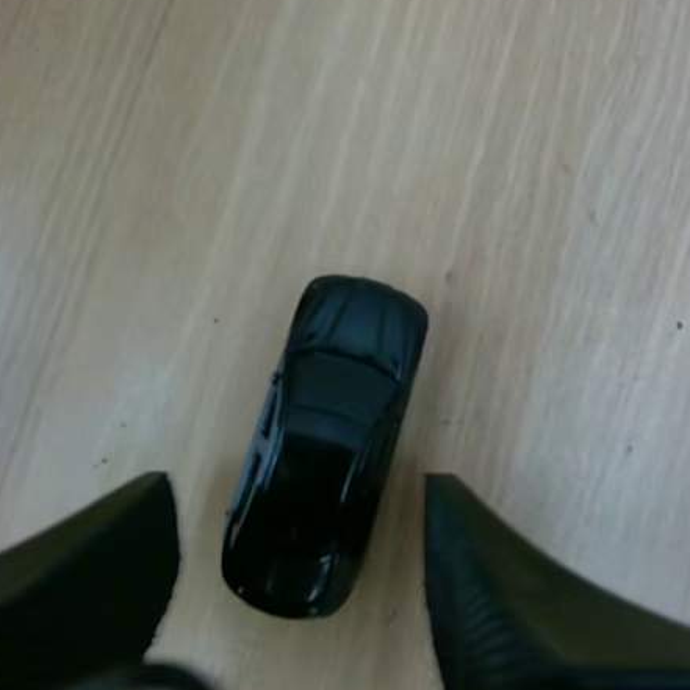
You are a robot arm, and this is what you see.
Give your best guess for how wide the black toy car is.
2.7 cm

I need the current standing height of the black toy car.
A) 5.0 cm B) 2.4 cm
B

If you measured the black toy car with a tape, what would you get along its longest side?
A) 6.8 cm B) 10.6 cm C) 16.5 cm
A

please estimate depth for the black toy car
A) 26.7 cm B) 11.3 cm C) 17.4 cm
B

